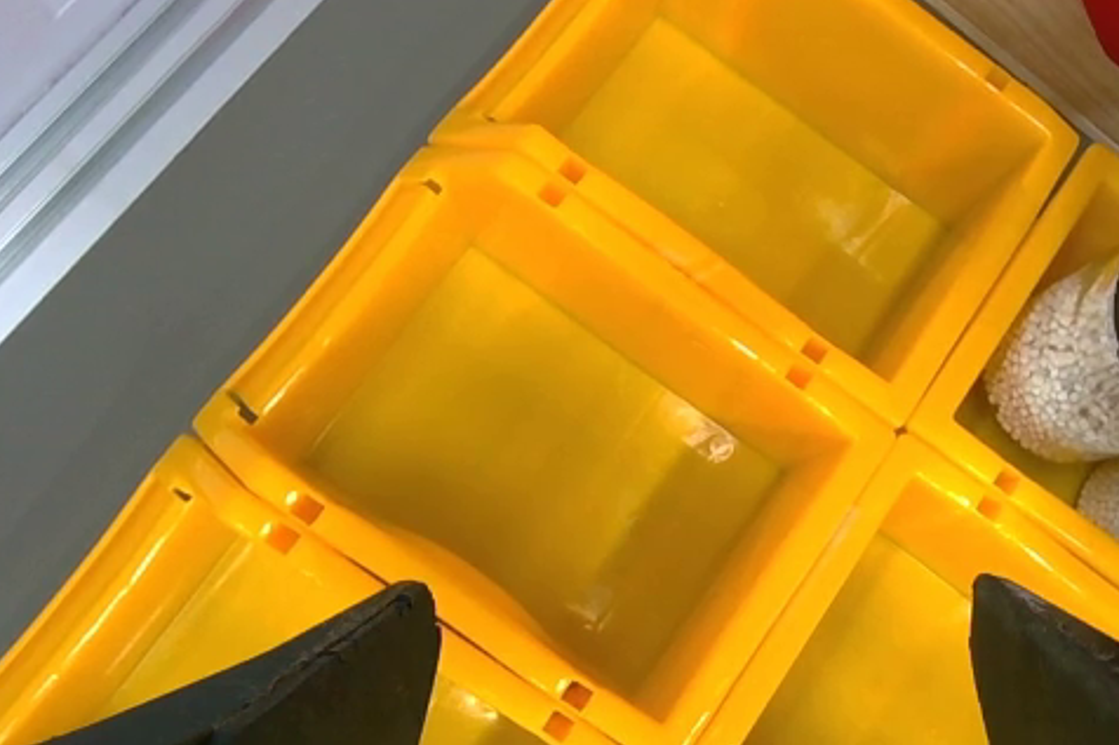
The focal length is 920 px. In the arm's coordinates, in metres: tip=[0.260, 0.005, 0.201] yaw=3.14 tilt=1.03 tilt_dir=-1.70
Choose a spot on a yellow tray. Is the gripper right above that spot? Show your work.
Yellow tray: at (732, 83)
Spot straight below the gripper: (601, 613)
Gap right in the picture ~ 0.048 m
Gap up in the picture ~ 0.206 m
Picture right, in the arm's axes = (cos(yaw), sin(yaw)) = (cos(3.14), sin(3.14)) = (-1.000, 0.002)
Picture up, in the arm's axes = (-sin(yaw), cos(yaw)) = (-0.002, -1.000)
Move = gap right * picture right + gap up * picture up = 0.048 * (-1.000, 0.002) + 0.206 * (-0.002, -1.000) = (-0.048, -0.206) m
New position = tip + move = (0.260, 0.005) + (-0.048, -0.206) = (0.212, -0.201) m
Length of the move = sqrt((-0.048)**2 + (-0.206)**2) = 0.212 m
Lined up (within 0.02 m)? 0.212 >= 0.02, so no
